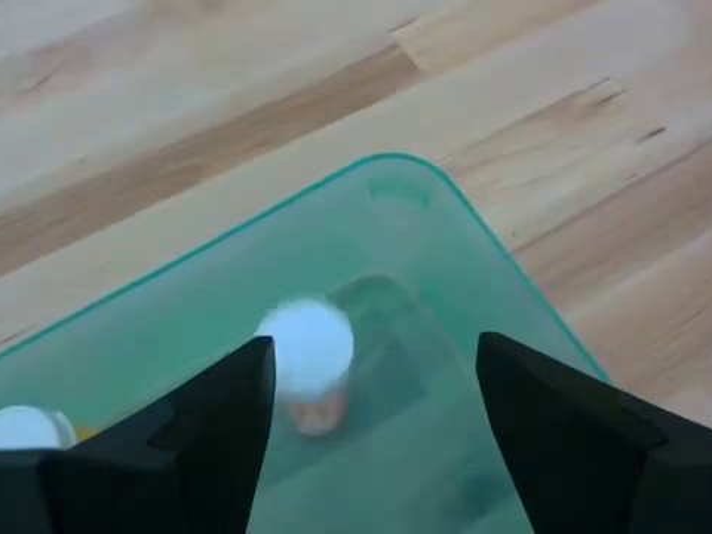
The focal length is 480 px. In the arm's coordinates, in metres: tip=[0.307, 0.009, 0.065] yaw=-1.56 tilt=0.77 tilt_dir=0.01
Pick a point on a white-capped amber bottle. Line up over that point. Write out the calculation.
White-capped amber bottle: pixel (312, 356)
Where the gripper would land: (357, 409)
Gap right in the picture ≈ -0.015 m
Gap up in the picture ≈ 0.004 m
Picture right, in the arm's axes = (cos(yaw), sin(yaw)) = (cos(-1.56), sin(-1.56)) = (0.011, -1.000)
Picture up, in the arm's axes = (-sin(yaw), cos(yaw)) = (1.000, 0.011)
Move = gap right × picture right + gap up × picture up = -0.015 × (0.011, -1.000) + 0.004 × (1.000, 0.011) = (0.004, 0.015) m
Goal = tip + move = (0.307, 0.009) + (0.004, 0.015) = (0.311, 0.024) m
Length of the move = √(0.004² + 0.015²) = 0.016 m
Lined up already (within 0.02 m)? 0.016 < 0.02, so yes
